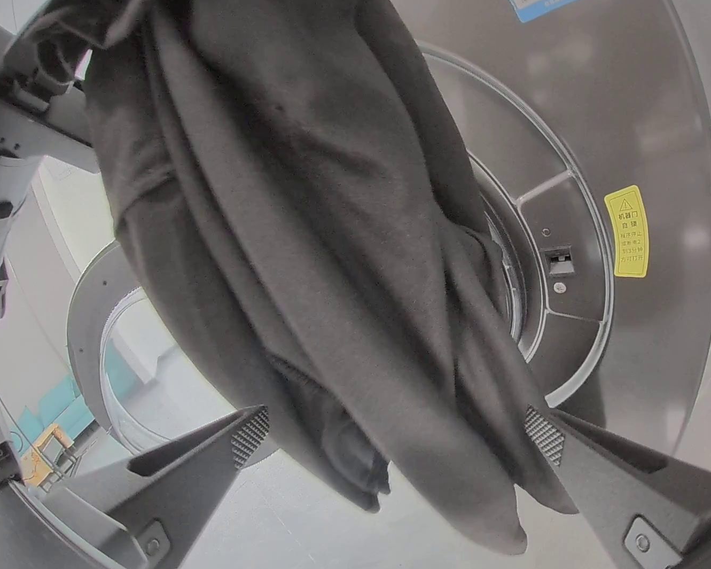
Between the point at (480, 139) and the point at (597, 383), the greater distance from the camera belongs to the point at (597, 383).
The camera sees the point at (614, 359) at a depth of 146 millimetres.
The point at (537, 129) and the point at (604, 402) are 228 millimetres apart.
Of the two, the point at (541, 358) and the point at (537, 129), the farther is the point at (541, 358).
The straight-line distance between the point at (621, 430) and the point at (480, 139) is 286 millimetres.
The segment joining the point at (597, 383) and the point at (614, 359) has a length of 35 millimetres.
